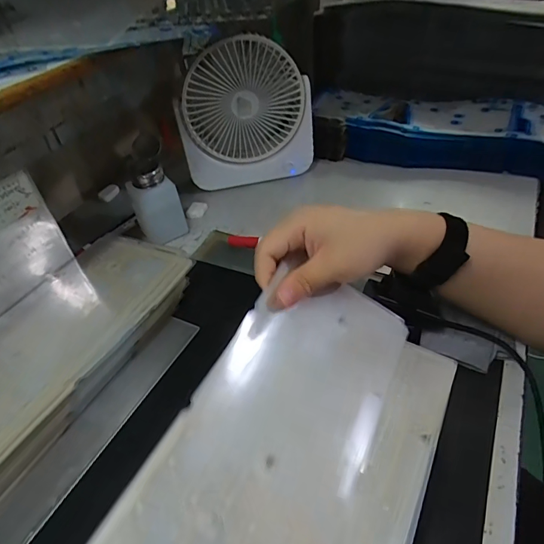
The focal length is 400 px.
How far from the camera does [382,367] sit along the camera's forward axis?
32.5cm

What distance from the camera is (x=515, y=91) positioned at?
642 mm

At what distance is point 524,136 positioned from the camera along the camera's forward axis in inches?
22.71

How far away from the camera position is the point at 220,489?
240 millimetres

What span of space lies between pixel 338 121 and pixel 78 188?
443mm

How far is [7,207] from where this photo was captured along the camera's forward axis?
37.4 cm

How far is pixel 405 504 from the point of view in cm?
25.8

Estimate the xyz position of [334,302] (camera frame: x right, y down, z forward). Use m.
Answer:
(0.054, 0.026, 0.340)

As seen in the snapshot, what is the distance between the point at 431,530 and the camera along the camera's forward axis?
0.262 meters

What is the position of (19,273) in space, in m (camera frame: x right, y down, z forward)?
(-0.257, 0.002, 0.403)

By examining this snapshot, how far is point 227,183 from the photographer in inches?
24.07

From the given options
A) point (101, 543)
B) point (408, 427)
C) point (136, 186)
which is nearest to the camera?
point (101, 543)

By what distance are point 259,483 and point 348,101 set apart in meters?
0.642

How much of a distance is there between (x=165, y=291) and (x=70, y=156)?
375 millimetres

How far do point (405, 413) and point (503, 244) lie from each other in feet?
0.561

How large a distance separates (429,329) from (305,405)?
163 millimetres

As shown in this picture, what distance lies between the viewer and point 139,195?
19.70 inches

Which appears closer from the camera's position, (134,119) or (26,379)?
(26,379)

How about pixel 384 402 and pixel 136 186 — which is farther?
pixel 136 186

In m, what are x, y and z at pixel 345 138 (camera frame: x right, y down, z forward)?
(0.119, -0.214, 0.636)

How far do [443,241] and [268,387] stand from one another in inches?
7.26

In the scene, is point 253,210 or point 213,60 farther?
point 253,210

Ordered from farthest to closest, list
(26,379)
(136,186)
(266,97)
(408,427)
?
(266,97) → (136,186) → (26,379) → (408,427)
